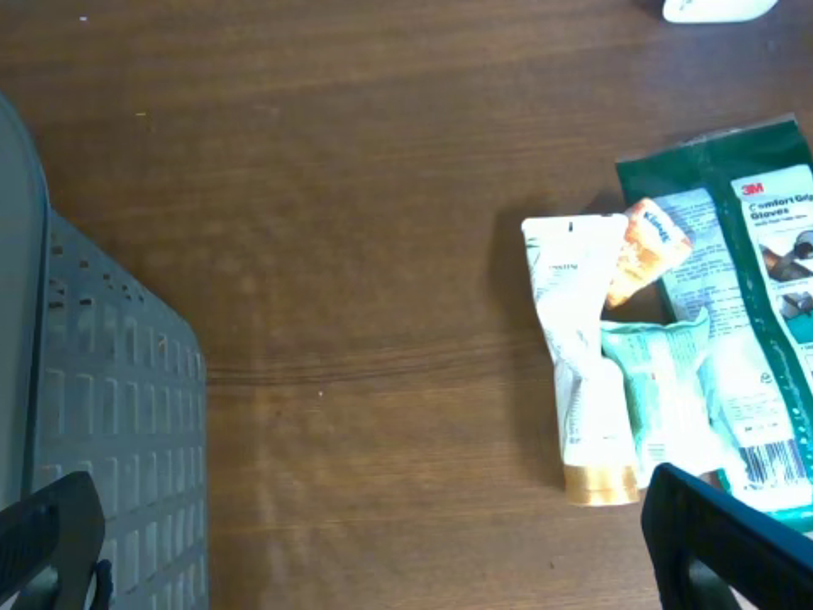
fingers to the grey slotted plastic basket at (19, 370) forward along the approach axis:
7 centimetres.
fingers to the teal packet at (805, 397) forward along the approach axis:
25 centimetres.
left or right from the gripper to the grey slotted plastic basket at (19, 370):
Left.
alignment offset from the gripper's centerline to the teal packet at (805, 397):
Right by 31 centimetres, down by 16 centimetres.
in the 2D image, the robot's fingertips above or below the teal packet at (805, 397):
Below.
